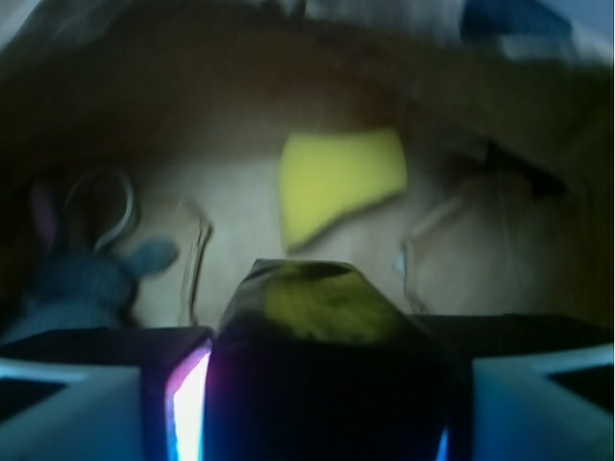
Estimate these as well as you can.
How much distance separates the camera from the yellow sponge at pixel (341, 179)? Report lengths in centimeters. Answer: 12.5 centimeters
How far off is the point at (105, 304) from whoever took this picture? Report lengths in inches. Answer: 4.8 inches
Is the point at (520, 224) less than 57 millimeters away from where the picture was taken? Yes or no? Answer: No
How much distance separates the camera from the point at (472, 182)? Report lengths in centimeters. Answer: 14.8 centimeters
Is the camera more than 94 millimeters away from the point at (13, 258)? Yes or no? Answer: Yes
